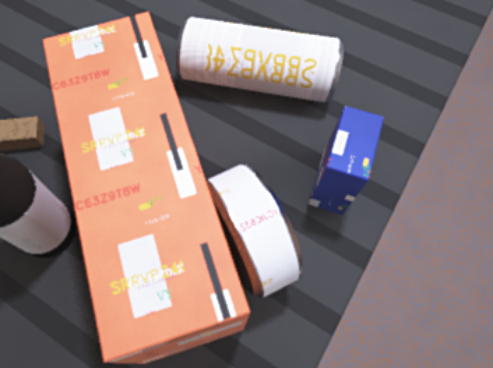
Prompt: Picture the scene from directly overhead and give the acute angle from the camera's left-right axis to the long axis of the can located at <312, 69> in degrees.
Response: 11

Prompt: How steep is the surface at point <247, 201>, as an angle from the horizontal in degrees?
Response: 8

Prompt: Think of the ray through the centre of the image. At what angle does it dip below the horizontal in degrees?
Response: 68

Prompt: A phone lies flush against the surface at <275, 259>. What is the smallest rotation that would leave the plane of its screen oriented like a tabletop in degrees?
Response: 45

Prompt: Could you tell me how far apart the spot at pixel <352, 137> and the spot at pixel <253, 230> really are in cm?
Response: 9.6

